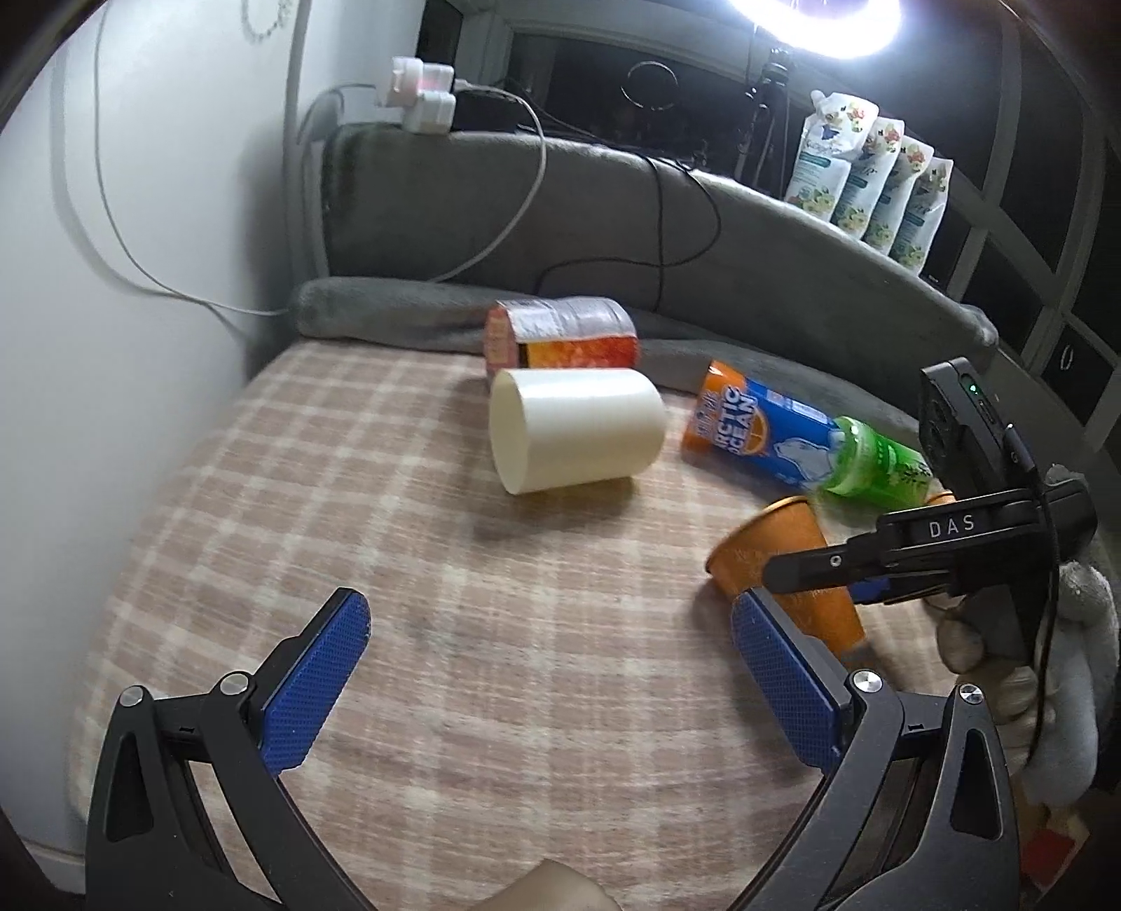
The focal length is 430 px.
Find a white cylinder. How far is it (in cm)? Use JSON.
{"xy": [562, 428], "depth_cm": 22.5}
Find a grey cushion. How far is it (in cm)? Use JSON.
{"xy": [410, 207], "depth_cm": 32.7}
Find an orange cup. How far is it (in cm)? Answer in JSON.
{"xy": [788, 526], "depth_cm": 19.2}
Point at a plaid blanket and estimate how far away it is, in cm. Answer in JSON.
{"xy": [551, 691], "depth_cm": 17.8}
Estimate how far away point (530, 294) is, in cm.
38.7
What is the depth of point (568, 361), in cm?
27.8
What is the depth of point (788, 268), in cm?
33.2
